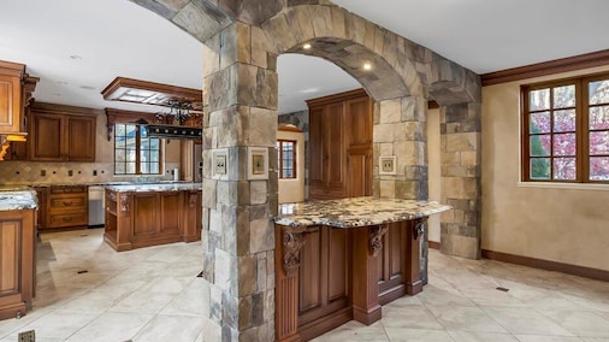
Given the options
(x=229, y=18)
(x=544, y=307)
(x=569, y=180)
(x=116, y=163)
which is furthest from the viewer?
(x=116, y=163)

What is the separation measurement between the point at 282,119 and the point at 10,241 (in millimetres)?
5858

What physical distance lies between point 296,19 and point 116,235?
431 centimetres

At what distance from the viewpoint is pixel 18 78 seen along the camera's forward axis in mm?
3527

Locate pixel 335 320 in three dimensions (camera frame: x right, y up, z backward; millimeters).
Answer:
(223, -1156, -2594)

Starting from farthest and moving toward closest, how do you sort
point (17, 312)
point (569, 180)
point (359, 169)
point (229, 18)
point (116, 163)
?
1. point (116, 163)
2. point (359, 169)
3. point (569, 180)
4. point (17, 312)
5. point (229, 18)

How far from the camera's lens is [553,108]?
14.2ft

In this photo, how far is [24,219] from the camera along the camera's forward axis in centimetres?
253

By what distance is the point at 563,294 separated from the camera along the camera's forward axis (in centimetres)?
352

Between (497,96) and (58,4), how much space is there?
5.01 metres

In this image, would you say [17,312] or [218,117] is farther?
[17,312]

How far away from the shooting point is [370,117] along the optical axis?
215 inches

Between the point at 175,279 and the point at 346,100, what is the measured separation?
397cm

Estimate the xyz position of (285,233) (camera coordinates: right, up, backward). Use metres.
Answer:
(-0.13, -0.40, -2.11)

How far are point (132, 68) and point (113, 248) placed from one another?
2654mm

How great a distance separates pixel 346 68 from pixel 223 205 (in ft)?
6.23

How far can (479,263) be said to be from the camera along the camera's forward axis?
4527 mm

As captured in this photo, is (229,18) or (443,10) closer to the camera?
(229,18)

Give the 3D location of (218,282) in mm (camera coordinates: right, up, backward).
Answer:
(-557, -707, -2053)

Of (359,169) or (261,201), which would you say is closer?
(261,201)

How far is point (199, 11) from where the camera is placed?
6.22ft

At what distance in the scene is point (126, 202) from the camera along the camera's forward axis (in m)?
4.54

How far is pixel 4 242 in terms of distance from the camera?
2.45 m
